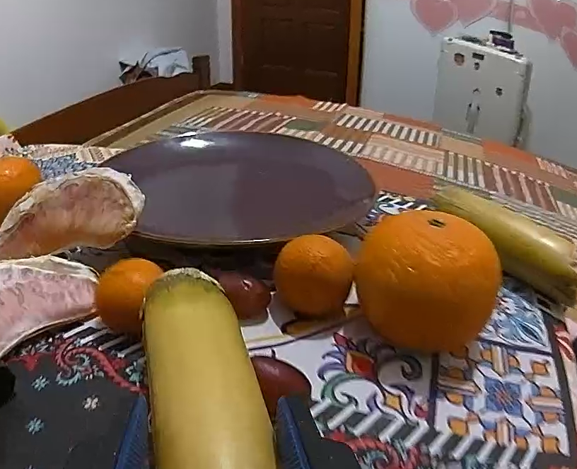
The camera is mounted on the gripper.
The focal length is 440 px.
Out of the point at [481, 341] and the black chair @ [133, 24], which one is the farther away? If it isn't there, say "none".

none

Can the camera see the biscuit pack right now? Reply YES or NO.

NO.

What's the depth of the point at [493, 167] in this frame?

Approx. 101.7 cm.

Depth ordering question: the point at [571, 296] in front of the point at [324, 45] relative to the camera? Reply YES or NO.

YES.

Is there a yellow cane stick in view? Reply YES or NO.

YES.

